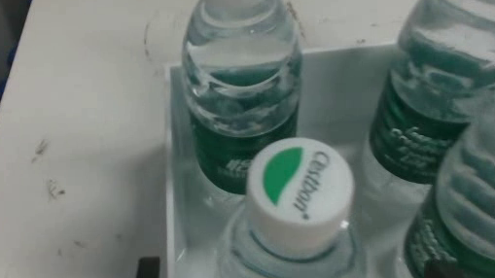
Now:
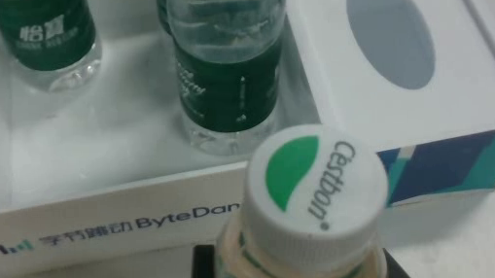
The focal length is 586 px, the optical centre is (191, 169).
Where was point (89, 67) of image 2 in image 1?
hidden
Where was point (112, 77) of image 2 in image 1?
hidden
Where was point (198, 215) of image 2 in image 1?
out of view
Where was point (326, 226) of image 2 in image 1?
moved
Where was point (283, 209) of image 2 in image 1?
moved
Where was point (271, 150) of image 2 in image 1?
moved
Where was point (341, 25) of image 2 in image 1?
out of view
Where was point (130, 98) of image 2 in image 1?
hidden
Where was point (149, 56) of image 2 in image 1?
hidden
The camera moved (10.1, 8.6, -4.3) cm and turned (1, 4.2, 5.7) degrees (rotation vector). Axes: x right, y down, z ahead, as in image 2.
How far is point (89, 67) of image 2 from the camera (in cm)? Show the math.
In image 1: hidden, so can't triangulate
Estimated depth: about 41.6 cm
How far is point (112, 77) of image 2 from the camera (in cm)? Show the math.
In image 1: hidden, so can't triangulate
Estimated depth: about 42.5 cm
